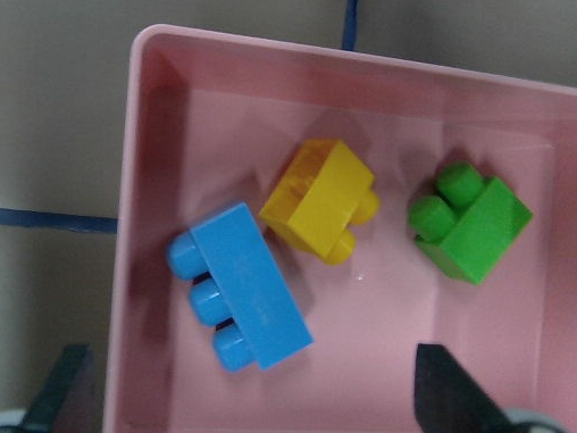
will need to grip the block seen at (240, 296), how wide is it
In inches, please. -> Maybe 2.2in.
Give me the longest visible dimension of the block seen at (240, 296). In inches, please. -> I'd say 3.8in.
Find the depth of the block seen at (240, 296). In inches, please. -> Estimated at 12.4in.
